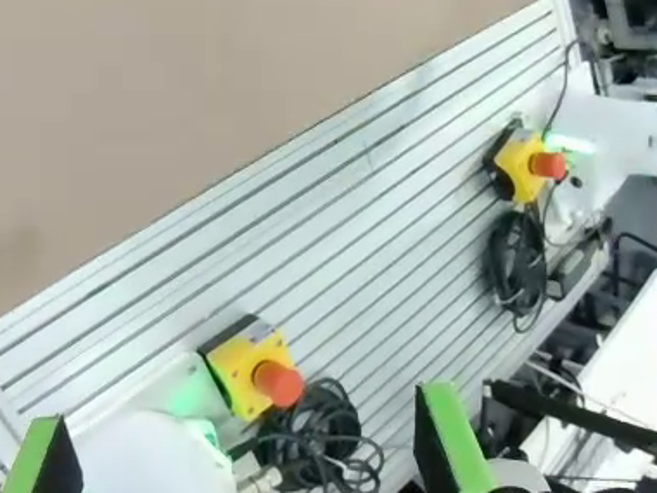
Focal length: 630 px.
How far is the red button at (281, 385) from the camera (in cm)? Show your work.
Actual span: about 4.9 cm
Opposite edges: (255, 372), (300, 395)
Span in the image = sqrt((300 - 255)^2 + (395 - 372)^2) = 51 px
Distance = focal length * actual span / span in the image = 630 * 4.9 / 51 = 60.5 cm
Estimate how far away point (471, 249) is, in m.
0.858
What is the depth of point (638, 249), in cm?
255.2
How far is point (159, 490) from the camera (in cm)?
49.8
